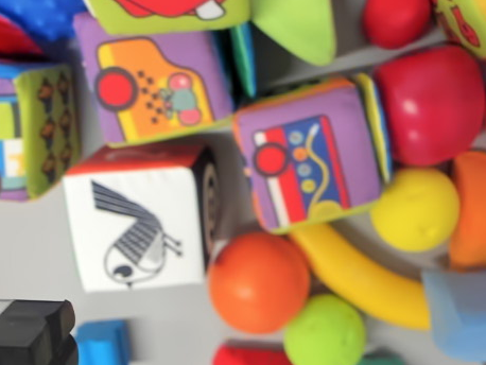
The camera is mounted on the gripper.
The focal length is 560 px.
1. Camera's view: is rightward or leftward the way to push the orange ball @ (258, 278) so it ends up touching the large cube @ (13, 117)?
leftward
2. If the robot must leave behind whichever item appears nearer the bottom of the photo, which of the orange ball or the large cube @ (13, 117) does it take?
the large cube
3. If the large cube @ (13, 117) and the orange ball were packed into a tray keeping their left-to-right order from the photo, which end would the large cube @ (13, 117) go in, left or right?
left
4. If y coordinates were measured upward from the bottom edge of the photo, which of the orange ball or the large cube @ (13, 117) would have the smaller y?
the orange ball
